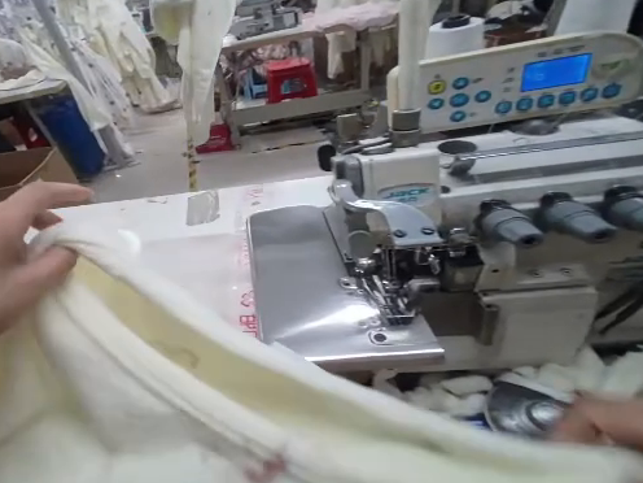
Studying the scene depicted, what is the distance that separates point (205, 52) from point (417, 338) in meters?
1.057

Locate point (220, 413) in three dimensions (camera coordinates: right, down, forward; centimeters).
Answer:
(-5.1, 11.3, 20.9)

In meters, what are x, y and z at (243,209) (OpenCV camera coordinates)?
(-0.122, -0.066, 0.631)

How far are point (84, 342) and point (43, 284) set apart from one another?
0.171 ft

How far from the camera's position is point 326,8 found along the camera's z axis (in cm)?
243.1

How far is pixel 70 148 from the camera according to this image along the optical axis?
7.606ft

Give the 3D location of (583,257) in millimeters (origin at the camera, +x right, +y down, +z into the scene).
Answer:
(166, 10, 336)

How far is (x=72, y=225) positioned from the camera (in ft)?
1.924

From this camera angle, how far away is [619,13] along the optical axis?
48.6 cm

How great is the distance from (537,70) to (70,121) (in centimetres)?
246.5

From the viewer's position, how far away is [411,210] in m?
0.243

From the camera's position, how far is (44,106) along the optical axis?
1.913 meters

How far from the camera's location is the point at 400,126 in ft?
0.894

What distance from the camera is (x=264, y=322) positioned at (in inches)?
12.76

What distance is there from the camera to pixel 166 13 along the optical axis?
0.919 m
